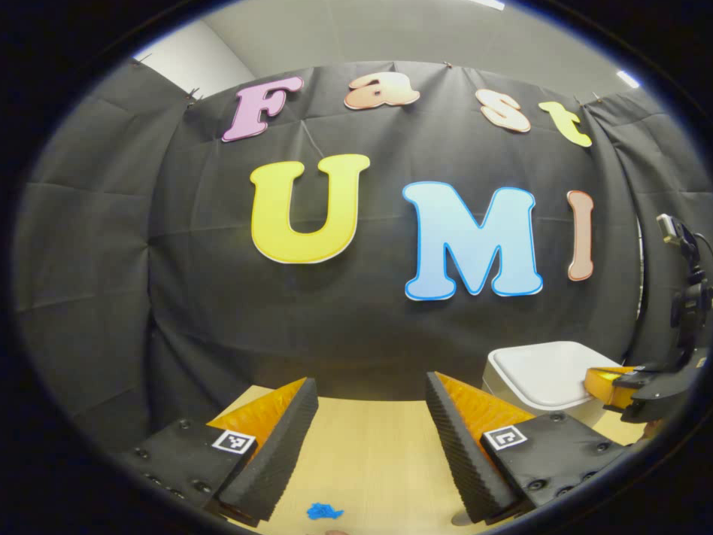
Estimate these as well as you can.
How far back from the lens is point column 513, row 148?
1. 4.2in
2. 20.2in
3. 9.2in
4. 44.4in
2
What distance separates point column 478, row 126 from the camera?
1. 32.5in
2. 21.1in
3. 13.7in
2
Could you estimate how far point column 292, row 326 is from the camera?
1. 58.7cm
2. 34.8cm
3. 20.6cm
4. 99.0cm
1
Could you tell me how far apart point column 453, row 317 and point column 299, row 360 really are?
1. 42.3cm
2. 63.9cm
1
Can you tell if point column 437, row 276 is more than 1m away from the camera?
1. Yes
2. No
2
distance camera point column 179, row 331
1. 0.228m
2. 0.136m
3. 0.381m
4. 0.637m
4
